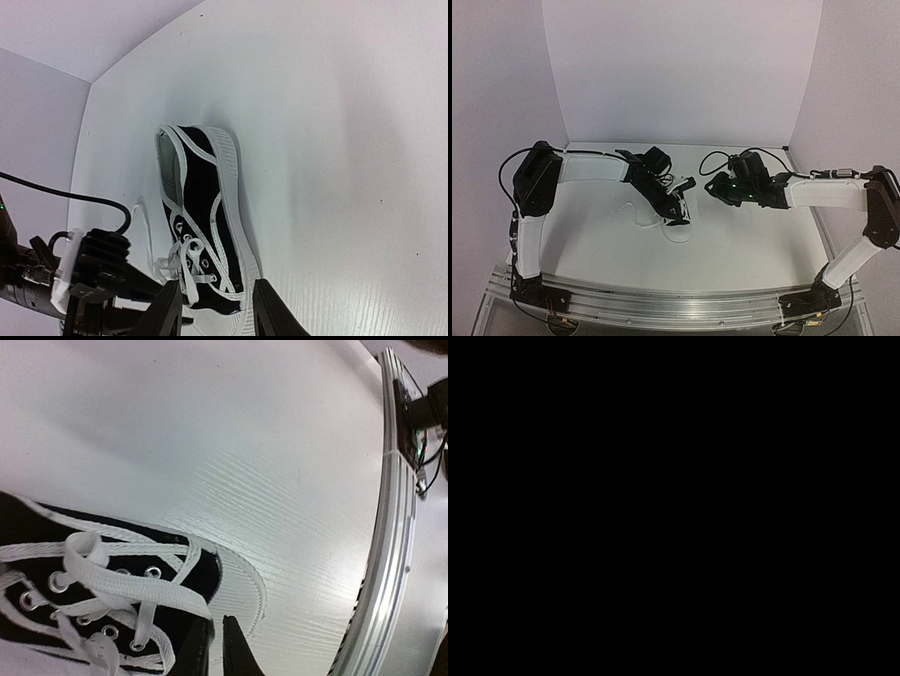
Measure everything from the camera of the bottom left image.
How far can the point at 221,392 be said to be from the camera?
191 mm

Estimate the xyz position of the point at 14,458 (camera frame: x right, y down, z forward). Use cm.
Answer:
(-13.9, -3.1, 12.1)

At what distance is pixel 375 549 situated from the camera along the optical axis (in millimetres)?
260

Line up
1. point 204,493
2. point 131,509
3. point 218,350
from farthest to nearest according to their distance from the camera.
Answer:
1. point 218,350
2. point 204,493
3. point 131,509

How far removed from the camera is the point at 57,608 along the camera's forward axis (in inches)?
2.94

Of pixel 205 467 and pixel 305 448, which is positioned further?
pixel 305 448

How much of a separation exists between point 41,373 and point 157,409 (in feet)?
0.34

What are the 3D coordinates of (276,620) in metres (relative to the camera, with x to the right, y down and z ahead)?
(0.052, 0.102, 0.189)

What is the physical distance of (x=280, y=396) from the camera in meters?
0.22

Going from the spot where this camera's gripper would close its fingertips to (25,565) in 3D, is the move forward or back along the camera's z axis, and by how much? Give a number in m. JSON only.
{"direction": "back", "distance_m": 0.024}

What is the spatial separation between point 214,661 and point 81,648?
11.2 cm

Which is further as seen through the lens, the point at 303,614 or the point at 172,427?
the point at 303,614

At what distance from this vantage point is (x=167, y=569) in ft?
0.37

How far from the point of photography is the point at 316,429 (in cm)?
23.5

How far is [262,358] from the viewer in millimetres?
218

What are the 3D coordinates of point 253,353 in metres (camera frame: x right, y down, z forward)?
(0.037, -0.156, 0.213)

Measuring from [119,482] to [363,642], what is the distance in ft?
1.07

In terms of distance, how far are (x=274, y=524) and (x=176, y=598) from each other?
129 mm

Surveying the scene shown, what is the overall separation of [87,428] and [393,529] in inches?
14.72

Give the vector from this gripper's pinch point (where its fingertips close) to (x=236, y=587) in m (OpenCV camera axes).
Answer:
(0.011, -0.004, 0.040)

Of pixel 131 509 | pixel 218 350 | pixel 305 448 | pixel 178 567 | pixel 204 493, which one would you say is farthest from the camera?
pixel 305 448

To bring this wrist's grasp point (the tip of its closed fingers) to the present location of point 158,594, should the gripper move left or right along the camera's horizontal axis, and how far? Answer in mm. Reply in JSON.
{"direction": "left", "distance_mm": 21}

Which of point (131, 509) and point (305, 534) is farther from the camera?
point (305, 534)

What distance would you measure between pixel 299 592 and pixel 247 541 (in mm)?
76

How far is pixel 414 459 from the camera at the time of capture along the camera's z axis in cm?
31.9

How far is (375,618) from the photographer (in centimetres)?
24.1

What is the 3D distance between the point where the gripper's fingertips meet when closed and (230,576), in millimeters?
42
